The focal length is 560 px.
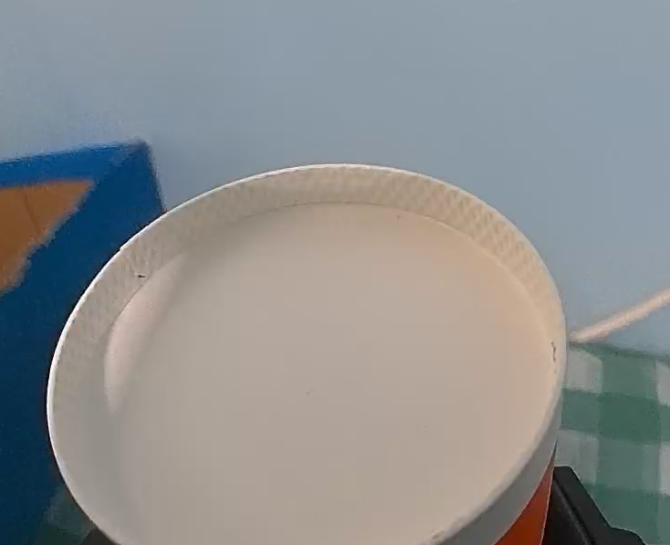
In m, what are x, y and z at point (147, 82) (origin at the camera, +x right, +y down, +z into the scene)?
(-0.120, -0.122, 0.332)

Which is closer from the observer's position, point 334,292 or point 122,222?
point 334,292

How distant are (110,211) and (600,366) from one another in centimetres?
30.0

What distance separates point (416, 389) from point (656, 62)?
9.47 inches

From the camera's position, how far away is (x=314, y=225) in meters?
0.091

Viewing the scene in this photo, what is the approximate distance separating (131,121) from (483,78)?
0.748ft

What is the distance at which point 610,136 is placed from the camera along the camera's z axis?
0.829 feet

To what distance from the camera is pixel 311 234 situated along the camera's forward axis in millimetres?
89

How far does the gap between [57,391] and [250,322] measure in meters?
0.029

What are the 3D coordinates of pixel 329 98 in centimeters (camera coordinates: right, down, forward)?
(-0.3, -9.5, 29.8)

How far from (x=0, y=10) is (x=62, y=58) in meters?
0.077

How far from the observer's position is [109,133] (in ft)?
1.198

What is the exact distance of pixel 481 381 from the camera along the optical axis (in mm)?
64

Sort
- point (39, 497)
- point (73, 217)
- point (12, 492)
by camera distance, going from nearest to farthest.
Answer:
point (12, 492), point (39, 497), point (73, 217)

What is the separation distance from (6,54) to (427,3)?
1.033ft

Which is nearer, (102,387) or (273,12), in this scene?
(102,387)

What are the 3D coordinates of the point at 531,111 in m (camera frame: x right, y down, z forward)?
(0.096, -0.082, 0.262)

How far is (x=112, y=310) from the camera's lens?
0.083m

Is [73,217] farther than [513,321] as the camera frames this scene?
Yes

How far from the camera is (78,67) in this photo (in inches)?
13.47

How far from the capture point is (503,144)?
10.93 inches

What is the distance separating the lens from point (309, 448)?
0.062m

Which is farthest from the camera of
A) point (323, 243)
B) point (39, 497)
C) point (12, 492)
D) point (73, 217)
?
point (73, 217)
